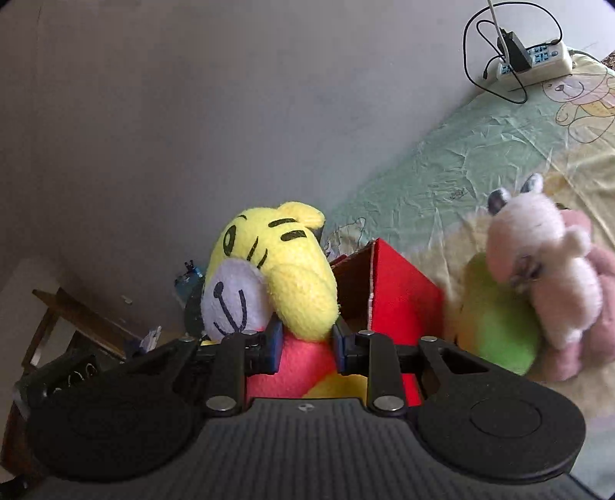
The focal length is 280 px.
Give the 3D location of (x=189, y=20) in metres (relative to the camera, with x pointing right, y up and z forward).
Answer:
(-0.263, 0.499, 0.435)

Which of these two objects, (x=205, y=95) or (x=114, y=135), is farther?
(x=114, y=135)

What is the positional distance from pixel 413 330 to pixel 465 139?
0.385 m

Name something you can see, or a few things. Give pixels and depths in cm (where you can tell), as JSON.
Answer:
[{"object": "power strip", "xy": [534, 61]}, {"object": "green toy", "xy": [496, 326], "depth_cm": 18.0}, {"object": "bed", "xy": [441, 165], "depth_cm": 46.9}, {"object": "red box", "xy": [399, 292], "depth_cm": 26.8}, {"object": "pale pink plush", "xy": [553, 277], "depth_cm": 13.8}]

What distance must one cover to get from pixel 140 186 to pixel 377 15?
2.793 feet

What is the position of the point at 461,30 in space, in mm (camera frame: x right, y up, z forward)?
(297, 427, 374)

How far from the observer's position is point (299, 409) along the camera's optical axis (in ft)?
0.183

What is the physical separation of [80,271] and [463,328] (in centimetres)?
202.7

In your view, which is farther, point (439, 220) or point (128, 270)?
point (128, 270)

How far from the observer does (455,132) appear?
48.0 cm

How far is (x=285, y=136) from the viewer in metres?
0.638

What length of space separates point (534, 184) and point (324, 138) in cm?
50.3

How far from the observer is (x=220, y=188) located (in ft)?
2.577

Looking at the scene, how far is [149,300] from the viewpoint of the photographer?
4.679 ft

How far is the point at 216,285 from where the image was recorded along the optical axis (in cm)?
14.5

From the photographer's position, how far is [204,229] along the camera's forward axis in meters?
0.923

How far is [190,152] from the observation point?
27.78 inches

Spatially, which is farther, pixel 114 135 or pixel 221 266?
pixel 114 135
